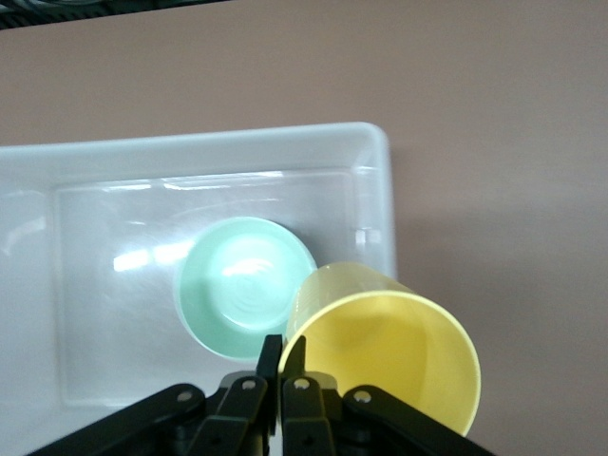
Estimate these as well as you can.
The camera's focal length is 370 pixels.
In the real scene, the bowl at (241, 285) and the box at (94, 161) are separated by 0.160 m, point to point.
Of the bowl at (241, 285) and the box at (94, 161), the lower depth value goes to the box.
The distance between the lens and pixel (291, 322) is 0.164 m.
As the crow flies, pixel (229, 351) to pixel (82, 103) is 0.279 m.
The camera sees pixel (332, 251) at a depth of 0.347 m.
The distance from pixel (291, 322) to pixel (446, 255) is 0.230 m.
